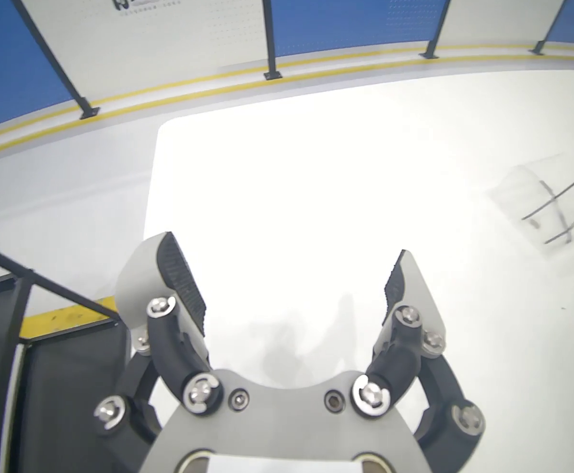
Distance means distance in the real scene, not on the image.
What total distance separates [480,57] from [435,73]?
69.9 centimetres

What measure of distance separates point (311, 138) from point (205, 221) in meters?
0.20

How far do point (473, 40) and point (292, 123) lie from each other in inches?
115.63

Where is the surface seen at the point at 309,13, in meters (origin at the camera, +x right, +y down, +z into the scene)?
(0.161, -1.640, 1.618)

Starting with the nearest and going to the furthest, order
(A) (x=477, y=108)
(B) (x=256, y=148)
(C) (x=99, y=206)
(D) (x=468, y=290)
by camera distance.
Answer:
(D) (x=468, y=290)
(B) (x=256, y=148)
(A) (x=477, y=108)
(C) (x=99, y=206)

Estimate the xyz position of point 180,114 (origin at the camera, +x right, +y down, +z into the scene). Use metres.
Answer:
(-0.750, -0.858, 1.582)

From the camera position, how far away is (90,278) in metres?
0.91

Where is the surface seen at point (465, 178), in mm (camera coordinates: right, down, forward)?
(217, -70, 273)

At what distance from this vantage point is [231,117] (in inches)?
14.73

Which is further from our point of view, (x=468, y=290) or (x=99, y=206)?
(x=99, y=206)

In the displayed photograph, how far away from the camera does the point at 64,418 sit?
574 millimetres

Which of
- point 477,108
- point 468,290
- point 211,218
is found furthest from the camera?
point 477,108

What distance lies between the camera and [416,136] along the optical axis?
0.33m

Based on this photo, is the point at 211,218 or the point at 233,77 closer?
the point at 211,218

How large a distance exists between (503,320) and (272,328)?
0.622 ft

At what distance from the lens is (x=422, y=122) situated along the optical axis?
347 millimetres

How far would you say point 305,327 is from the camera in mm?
182

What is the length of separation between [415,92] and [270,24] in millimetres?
1813

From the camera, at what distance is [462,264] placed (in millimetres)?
209

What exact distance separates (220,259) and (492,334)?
237 millimetres

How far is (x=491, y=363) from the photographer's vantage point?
16.1 centimetres

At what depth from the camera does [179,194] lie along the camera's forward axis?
0.881ft

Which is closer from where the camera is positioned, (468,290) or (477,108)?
(468,290)
